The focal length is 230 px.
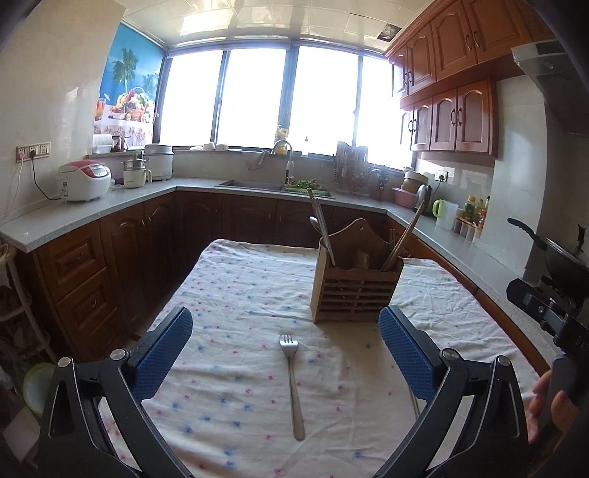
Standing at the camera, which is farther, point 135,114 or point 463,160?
point 135,114

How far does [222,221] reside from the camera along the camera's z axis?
1.46m

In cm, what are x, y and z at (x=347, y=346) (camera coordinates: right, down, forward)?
(10.6, 17.5, 33.8)

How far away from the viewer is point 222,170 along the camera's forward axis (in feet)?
6.16

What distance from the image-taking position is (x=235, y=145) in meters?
2.00

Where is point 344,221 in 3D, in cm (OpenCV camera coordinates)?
(39.2, -12.9, 141.1)

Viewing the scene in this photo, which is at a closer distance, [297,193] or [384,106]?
[297,193]

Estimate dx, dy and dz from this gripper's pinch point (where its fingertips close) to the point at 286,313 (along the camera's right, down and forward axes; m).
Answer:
(0.006, 0.100, 0.280)

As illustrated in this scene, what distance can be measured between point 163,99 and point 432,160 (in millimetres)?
2689

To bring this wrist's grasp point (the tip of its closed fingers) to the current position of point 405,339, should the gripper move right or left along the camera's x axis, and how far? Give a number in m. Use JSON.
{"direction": "right", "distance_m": 0.051}

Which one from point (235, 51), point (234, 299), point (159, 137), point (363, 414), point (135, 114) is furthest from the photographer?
point (159, 137)

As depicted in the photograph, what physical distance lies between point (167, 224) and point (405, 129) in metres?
2.01

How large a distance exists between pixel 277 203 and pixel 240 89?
1.35 metres

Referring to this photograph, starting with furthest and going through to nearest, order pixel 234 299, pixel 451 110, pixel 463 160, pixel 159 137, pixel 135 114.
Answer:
pixel 159 137, pixel 135 114, pixel 463 160, pixel 451 110, pixel 234 299

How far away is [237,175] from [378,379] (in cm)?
186.1

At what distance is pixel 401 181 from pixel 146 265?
2.01 metres

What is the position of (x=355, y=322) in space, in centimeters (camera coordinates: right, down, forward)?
(13.8, 15.5, 40.2)

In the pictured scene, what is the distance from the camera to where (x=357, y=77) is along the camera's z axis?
167.9 centimetres

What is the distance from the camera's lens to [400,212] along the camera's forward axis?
1.35m

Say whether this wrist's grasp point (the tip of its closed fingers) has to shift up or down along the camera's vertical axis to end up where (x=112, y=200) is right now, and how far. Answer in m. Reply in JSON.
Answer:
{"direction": "up", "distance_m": 0.241}

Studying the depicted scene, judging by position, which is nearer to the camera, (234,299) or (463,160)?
(234,299)

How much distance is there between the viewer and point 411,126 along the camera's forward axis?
1.44 m

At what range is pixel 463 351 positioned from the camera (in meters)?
0.30

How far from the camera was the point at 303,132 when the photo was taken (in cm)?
190.7

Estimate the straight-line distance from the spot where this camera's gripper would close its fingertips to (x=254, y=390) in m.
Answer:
0.20

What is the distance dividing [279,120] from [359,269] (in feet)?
6.30

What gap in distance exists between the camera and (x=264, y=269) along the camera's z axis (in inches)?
22.19
